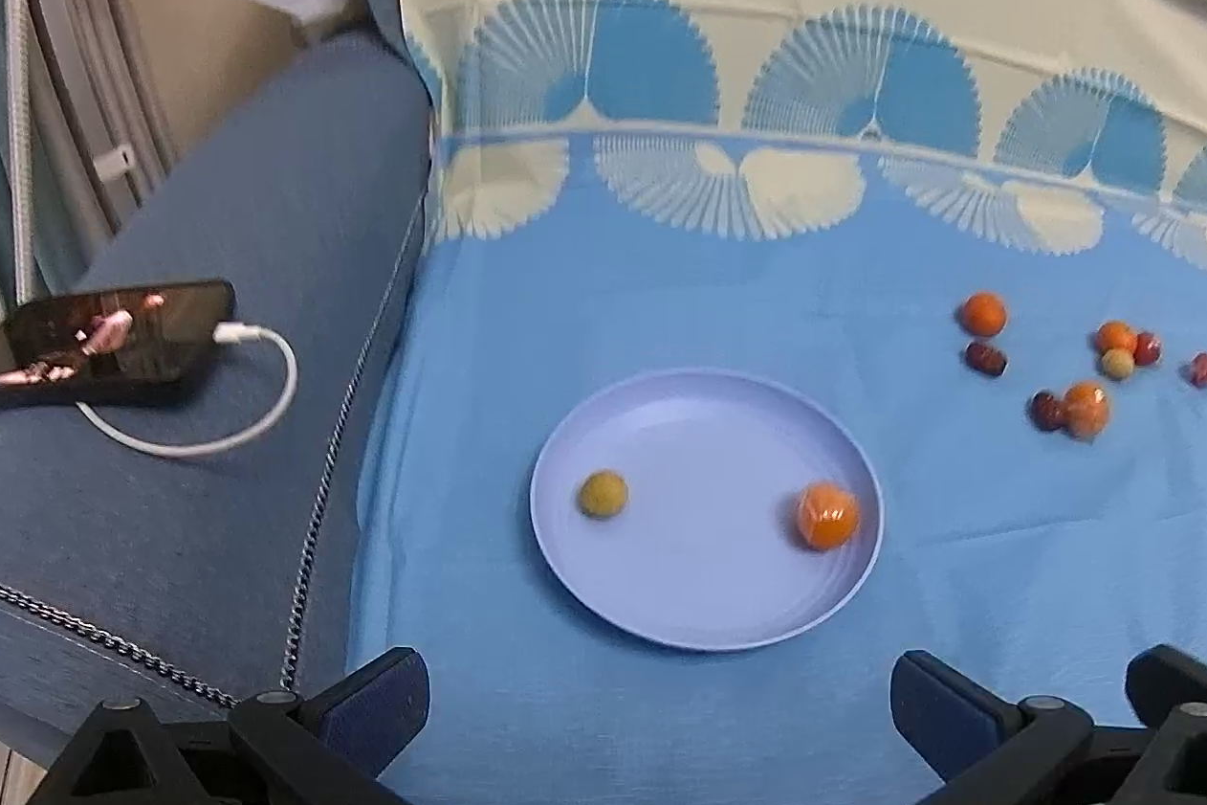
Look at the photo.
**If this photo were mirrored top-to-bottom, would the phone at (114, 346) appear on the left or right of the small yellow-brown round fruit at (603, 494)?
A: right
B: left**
B

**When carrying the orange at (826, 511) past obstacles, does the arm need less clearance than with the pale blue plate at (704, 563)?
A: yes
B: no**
A

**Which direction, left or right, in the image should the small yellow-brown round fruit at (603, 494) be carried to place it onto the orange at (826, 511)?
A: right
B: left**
A

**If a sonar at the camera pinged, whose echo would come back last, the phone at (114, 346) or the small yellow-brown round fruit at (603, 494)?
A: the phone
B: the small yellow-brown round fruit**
B

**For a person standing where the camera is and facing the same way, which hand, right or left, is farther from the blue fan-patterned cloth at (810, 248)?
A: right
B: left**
B

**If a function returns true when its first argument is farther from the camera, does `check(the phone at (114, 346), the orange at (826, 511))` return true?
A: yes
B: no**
B

